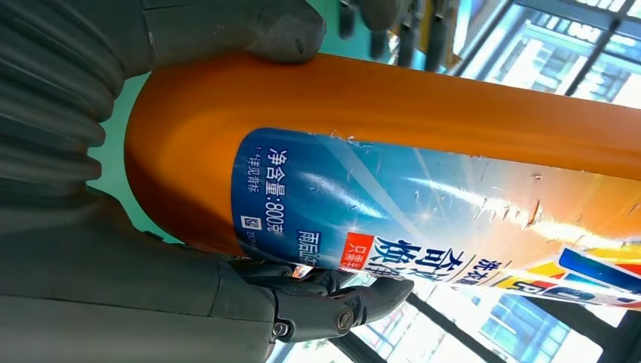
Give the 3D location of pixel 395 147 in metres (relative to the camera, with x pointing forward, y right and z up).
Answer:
(0.090, 0.020, 0.009)

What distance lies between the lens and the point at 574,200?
93 millimetres

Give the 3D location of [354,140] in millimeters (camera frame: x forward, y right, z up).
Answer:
(91, 9, 11)

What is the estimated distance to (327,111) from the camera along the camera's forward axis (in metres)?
0.093

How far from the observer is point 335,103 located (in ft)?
0.308

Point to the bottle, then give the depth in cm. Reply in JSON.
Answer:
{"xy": [393, 151], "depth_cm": 9.1}

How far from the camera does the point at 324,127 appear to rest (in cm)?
9.2

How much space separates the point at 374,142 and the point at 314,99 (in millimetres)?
21

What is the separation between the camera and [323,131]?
0.092 m

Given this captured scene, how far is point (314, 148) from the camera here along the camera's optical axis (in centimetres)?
9.2

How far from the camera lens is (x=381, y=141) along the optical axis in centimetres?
9.1

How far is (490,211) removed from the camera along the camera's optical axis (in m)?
0.096

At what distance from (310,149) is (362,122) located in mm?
16
